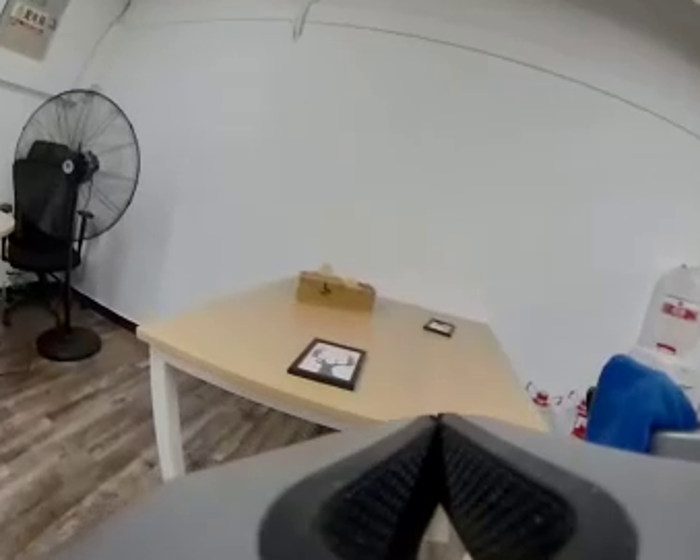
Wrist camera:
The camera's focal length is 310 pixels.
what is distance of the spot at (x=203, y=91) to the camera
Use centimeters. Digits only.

177.8

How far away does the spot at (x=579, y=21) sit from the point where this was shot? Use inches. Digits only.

42.7

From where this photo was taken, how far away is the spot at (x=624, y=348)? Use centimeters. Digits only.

123.2

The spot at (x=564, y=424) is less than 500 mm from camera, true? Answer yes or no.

no

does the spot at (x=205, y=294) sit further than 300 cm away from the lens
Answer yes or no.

no

